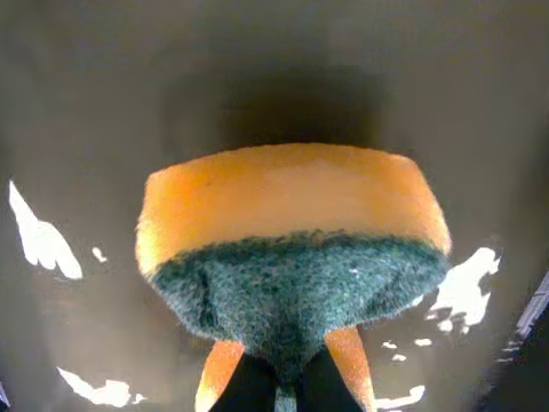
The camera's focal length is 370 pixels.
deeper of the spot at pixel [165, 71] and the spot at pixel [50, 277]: The spot at pixel [50, 277].
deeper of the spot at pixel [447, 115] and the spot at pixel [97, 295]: The spot at pixel [97, 295].
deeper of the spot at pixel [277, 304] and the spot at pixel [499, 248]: The spot at pixel [499, 248].
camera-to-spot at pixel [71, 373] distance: 132 mm.
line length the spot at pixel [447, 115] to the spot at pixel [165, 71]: 65 mm.
